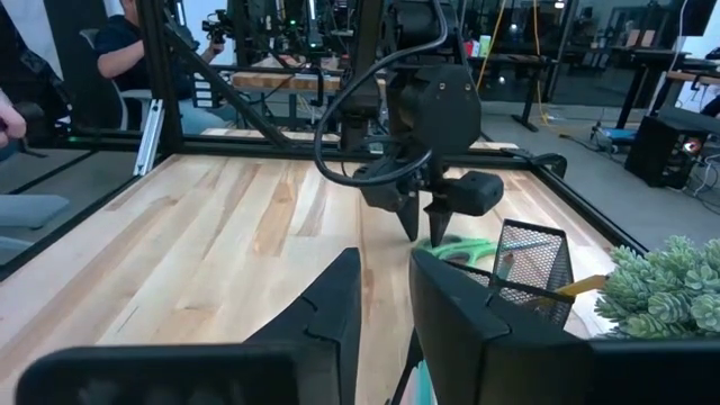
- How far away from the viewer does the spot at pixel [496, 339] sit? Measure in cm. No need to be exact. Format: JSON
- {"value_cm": 6}
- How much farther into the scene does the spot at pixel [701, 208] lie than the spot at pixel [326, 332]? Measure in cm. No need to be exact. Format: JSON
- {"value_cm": 244}
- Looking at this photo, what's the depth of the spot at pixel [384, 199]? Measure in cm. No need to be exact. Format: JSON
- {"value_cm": 37}
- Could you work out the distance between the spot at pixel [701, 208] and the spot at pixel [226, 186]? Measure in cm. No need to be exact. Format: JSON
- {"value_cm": 321}
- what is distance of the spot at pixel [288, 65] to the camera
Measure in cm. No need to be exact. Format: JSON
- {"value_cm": 182}
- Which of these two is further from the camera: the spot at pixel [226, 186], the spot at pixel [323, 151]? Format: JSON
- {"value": "spot at pixel [323, 151]"}
